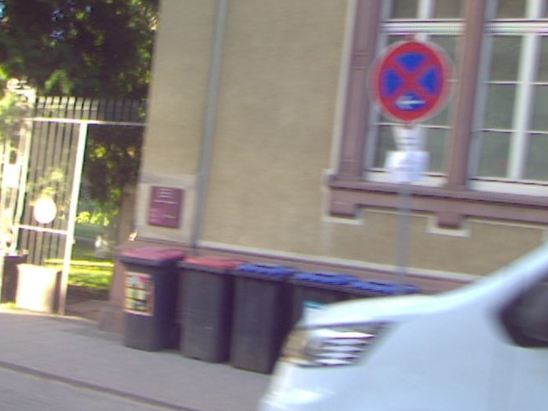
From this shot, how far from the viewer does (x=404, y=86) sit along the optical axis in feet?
20.8

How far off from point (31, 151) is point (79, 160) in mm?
741

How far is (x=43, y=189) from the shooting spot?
12.6 metres

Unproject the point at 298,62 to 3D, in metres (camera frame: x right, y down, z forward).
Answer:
(0.25, -1.53, 9.43)

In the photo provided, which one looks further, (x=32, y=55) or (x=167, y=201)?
(x=32, y=55)

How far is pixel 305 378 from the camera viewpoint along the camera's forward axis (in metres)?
4.06

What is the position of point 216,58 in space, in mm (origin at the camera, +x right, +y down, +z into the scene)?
(-692, -1649, 9838)

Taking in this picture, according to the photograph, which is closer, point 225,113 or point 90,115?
point 225,113

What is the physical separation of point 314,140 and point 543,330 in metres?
5.93

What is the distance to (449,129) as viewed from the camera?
8858 millimetres

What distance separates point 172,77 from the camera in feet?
32.8

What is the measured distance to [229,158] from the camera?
9.70m

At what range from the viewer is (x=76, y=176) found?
40.8 feet

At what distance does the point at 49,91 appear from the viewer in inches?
458

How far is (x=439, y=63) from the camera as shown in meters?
6.27

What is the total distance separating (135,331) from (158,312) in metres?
0.33

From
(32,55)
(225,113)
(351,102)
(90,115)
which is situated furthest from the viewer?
(90,115)

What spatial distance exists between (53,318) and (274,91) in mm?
4250

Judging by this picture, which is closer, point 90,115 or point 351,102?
point 351,102

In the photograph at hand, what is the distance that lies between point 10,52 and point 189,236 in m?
4.21

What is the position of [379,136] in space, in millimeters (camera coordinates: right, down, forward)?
(1128, -721, 9323)

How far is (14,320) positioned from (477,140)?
5.91 metres

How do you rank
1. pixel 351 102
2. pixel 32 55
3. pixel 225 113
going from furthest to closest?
pixel 32 55
pixel 225 113
pixel 351 102
